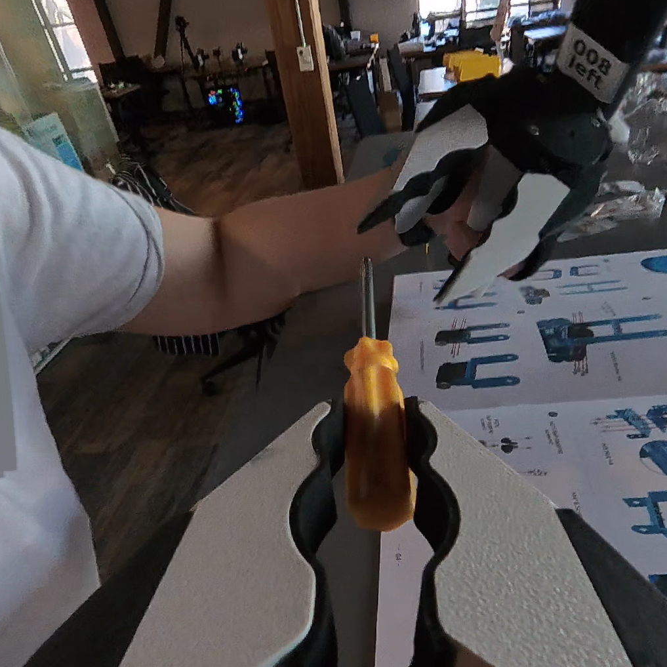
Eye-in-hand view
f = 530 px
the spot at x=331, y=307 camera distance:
46 cm.
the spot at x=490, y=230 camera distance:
28 cm.
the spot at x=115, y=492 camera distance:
212 cm.
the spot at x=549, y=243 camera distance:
30 cm.
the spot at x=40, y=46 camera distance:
370 cm.
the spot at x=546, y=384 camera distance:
30 cm.
